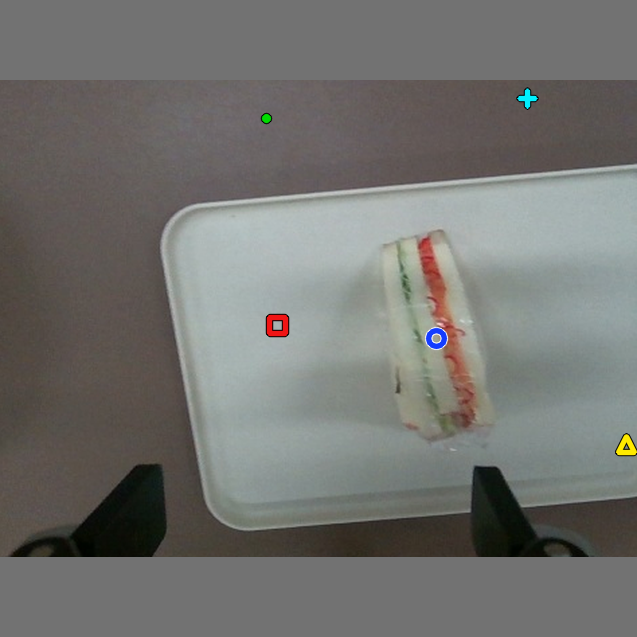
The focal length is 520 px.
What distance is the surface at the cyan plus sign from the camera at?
349 mm

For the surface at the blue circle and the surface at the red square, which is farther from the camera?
The surface at the red square

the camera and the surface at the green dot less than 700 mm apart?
Yes

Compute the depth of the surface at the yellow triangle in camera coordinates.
406 mm

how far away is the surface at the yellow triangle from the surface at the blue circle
211 mm

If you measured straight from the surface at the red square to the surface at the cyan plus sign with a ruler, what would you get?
244 mm

